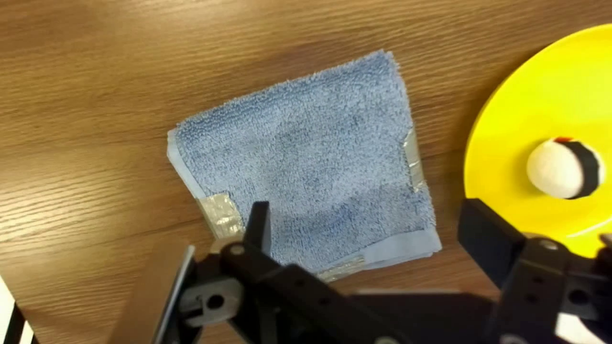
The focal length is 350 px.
Please determine how far apart the towel near column 306, row 157 and pixel column 34, row 210 are. A rough figure will do. Reply in plain English. Best guess: 9 in.
please estimate depth for the towel near column 306, row 157
A rough figure will do. Reply in plain English. About 10 in.
What's the depth to pixel column 175, row 22? A rough figure will do. Reply in plain English. Approximately 9 in.
